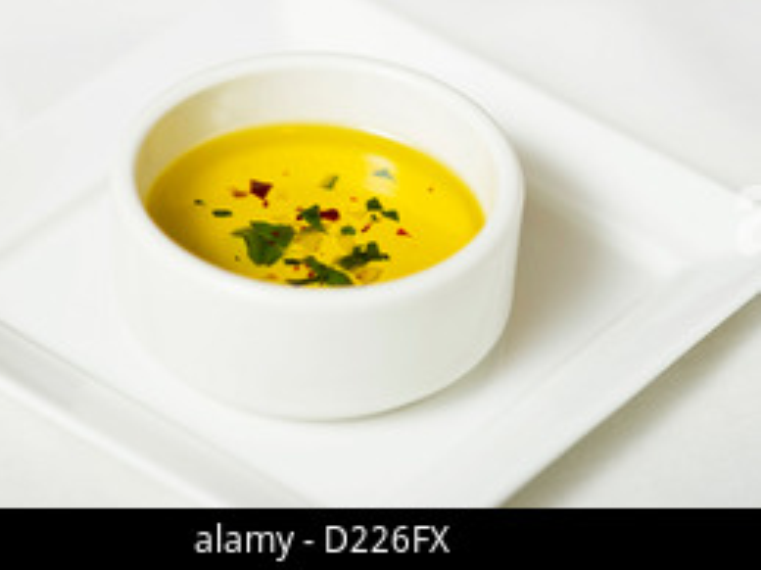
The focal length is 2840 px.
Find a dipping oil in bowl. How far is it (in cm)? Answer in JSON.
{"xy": [315, 207], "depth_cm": 55.7}
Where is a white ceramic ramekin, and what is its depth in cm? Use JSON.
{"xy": [318, 321], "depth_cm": 52.1}
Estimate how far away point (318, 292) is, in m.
0.520
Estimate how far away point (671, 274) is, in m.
0.581
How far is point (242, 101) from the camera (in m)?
0.580
